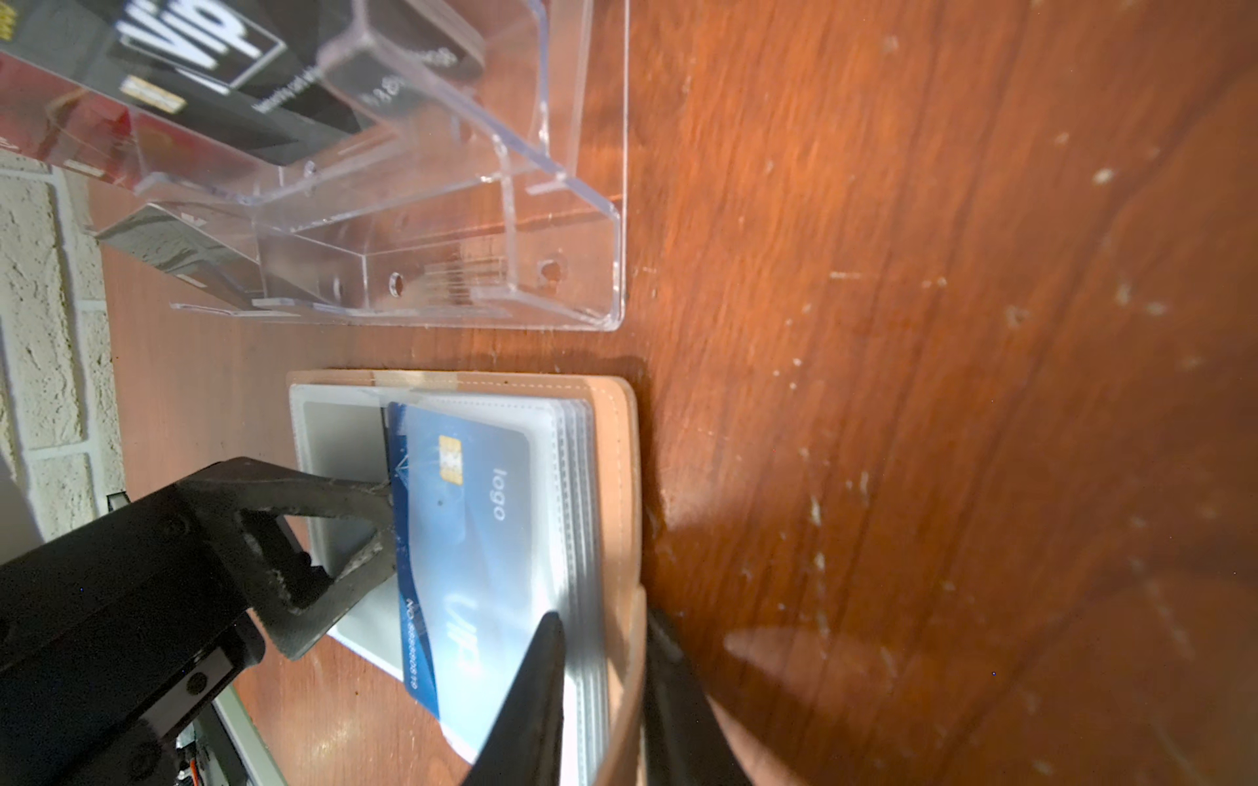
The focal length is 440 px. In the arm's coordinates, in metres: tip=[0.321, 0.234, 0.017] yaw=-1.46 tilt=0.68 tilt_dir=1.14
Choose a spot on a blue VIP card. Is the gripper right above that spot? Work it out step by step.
Blue VIP card: pixel (470, 545)
Spot straight below the gripper: (600, 632)
Offset right in the image ≈ -0.036 m
Offset up in the image ≈ 0.011 m
Image right, in the arm's axes = (cos(yaw), sin(yaw)) = (cos(-1.46), sin(-1.46)) = (0.111, -0.994)
Image up, in the arm's axes = (-sin(yaw), cos(yaw)) = (0.994, 0.111)
Move = offset right × image right + offset up × image up = -0.036 × (0.111, -0.994) + 0.011 × (0.994, 0.111) = (0.007, 0.037) m
Goal = tip + move = (0.321, 0.234) + (0.007, 0.037) = (0.328, 0.271) m
Length of the move = √(0.007² + 0.037²) = 0.038 m
Lined up (within 0.02 m)? 0.038 ≥ 0.02, so no
